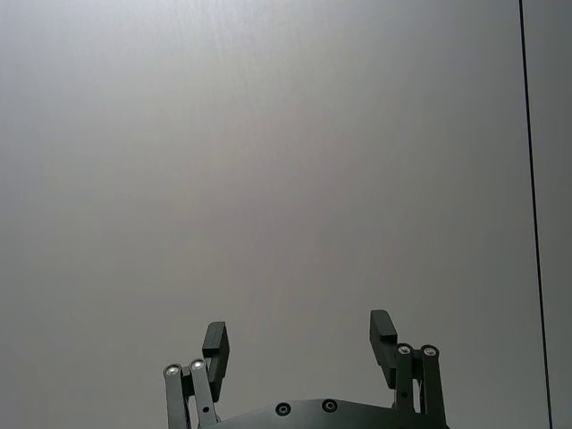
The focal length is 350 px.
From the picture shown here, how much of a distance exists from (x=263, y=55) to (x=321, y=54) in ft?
0.25

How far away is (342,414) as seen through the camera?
124mm

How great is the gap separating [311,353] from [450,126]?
36.4 cm

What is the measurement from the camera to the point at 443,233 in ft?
1.61

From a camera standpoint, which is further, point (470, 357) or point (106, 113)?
point (470, 357)

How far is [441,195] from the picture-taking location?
1.590 feet

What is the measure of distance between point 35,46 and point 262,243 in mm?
367

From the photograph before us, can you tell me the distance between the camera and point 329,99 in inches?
18.06

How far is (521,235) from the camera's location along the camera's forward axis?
0.50 meters

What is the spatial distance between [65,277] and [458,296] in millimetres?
532

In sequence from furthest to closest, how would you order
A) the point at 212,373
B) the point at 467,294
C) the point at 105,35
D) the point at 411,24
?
1. the point at 467,294
2. the point at 411,24
3. the point at 105,35
4. the point at 212,373

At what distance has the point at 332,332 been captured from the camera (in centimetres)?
48.5

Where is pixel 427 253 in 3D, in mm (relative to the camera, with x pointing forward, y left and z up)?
(490, -195, -62)

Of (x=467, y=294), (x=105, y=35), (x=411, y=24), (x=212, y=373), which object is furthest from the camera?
(x=467, y=294)

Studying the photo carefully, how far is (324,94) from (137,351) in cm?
41.6

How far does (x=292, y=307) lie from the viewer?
47.5 centimetres

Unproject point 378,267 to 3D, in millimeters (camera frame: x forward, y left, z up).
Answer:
(484, -125, -80)

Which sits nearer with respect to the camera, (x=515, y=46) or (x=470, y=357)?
(x=515, y=46)

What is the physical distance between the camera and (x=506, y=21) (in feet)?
1.55

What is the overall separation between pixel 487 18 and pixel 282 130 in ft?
1.04

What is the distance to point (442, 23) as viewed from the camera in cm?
46.6

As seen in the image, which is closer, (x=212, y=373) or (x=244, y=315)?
(x=212, y=373)

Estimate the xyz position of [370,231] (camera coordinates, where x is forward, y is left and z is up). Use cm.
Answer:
(47.8, -11.2, -3.1)
